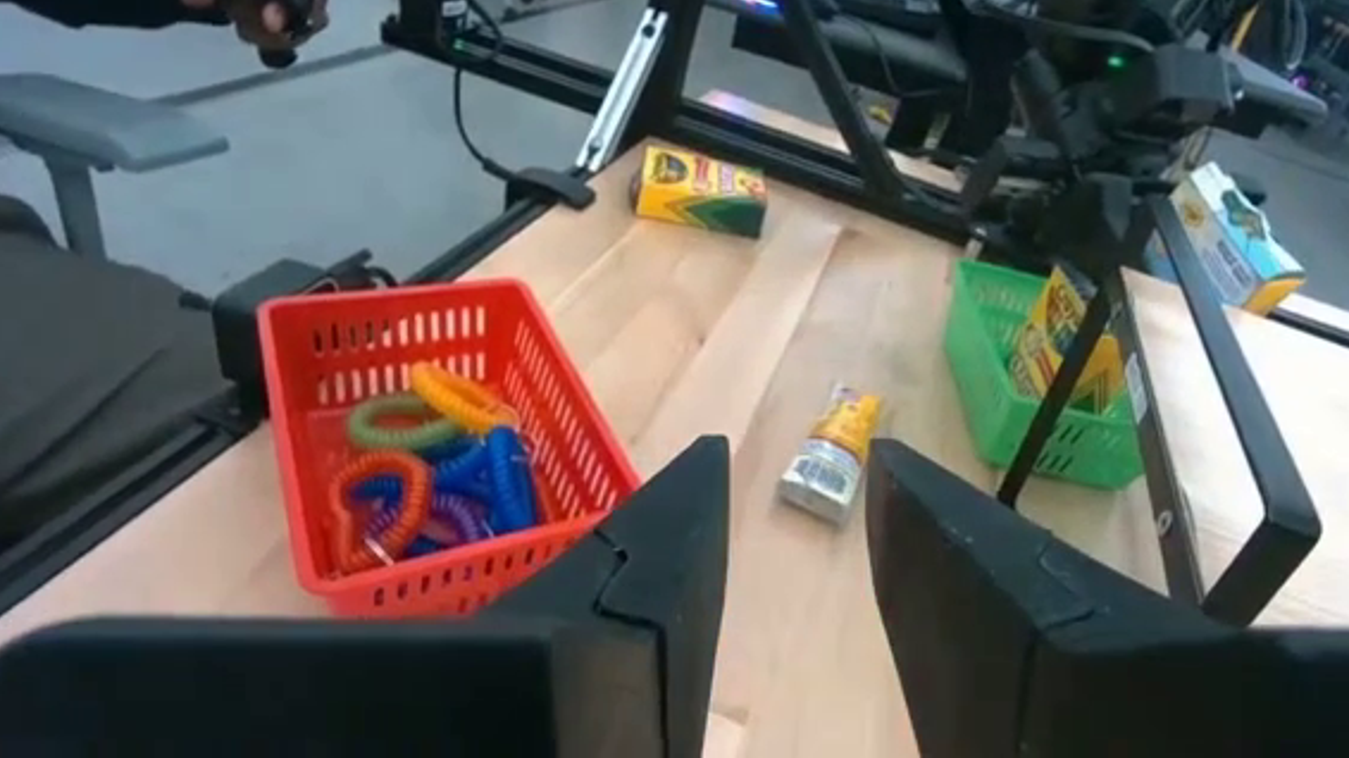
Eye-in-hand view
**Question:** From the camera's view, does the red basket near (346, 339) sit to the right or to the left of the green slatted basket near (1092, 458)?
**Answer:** left

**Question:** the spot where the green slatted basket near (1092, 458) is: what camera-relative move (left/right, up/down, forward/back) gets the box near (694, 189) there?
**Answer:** right 22.7 centimeters / down 17.6 centimeters / back 15.4 centimeters

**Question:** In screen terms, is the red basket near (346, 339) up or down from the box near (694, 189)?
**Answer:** down

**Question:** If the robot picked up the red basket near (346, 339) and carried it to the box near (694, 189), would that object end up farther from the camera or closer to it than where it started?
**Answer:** farther

